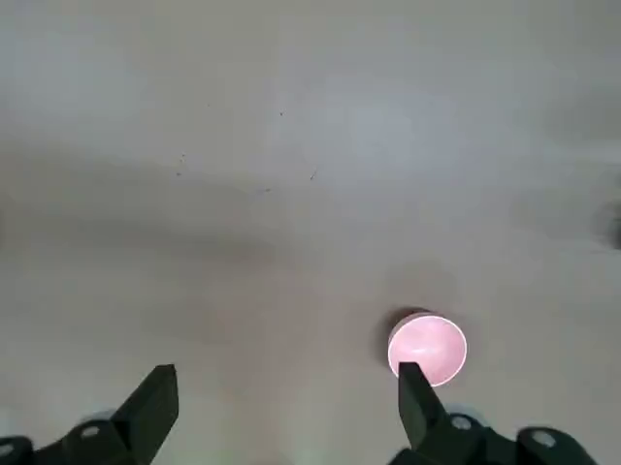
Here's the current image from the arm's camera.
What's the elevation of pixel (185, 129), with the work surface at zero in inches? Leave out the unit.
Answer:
0.0
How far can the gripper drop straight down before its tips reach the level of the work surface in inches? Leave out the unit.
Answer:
16.5
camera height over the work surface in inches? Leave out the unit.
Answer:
22.1
